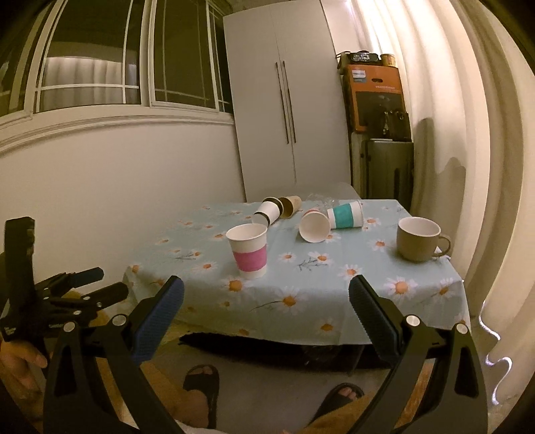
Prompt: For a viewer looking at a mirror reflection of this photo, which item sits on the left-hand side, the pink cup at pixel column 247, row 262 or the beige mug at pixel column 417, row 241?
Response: the beige mug

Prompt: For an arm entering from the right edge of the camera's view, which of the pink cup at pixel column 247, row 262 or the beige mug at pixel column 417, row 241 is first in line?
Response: the beige mug

